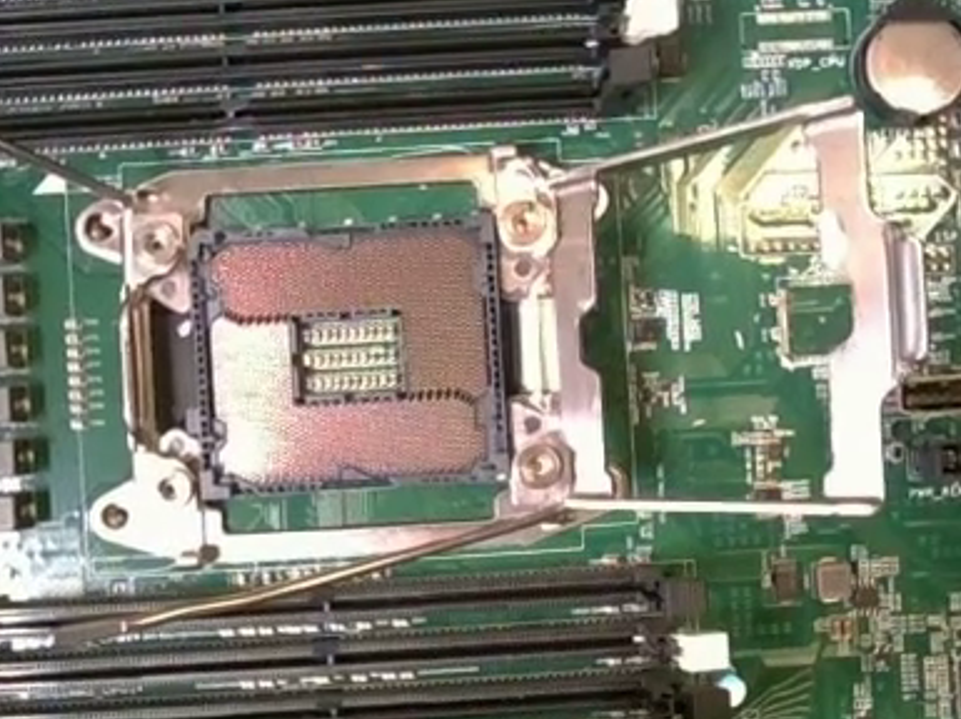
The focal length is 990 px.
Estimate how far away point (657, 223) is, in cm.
19.3
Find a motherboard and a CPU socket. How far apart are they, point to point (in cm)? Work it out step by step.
Motherboard: pixel (23, 425), depth ~ 19.0 cm
CPU socket: pixel (308, 355), depth ~ 19.0 cm
Offset in the image plane ~ 5.7 cm
Depth offset = 19.0 - 19.0 = 0.0 cm
Straight-line distance = sqrt(offset in the image plane**2 + depth offset**2) = sqrt(5.7**2 + 0.0**2) = 5.7 cm
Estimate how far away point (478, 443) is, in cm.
18.9
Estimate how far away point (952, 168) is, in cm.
19.4
